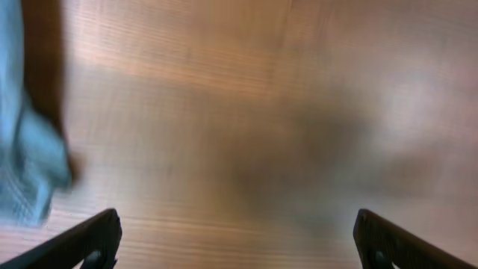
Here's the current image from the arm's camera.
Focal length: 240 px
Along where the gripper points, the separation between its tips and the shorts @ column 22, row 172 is 7.9 cm.
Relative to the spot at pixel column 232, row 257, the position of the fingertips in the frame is higher.
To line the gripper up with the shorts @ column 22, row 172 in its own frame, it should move 16.3 cm to the left and 3.2 cm down.
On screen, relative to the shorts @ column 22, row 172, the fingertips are lower.
